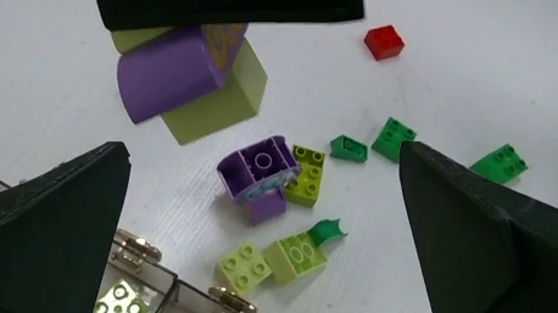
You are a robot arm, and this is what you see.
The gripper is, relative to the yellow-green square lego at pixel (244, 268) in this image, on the right.
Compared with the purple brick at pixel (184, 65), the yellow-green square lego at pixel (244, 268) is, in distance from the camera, farther.
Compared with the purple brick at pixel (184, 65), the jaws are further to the right in the image.
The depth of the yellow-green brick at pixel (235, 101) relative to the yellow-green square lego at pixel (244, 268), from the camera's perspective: closer.
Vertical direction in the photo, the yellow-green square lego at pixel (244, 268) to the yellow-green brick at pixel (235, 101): up.
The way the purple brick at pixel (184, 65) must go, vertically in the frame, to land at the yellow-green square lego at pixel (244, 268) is down.
